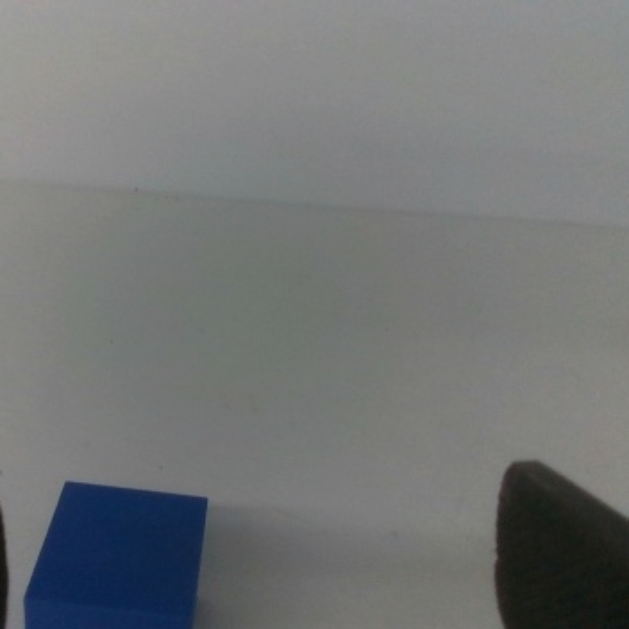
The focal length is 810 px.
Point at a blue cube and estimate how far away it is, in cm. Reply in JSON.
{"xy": [118, 561], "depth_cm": 25.6}
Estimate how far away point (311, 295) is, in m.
0.508
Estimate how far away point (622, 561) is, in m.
0.086
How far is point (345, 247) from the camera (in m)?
0.569
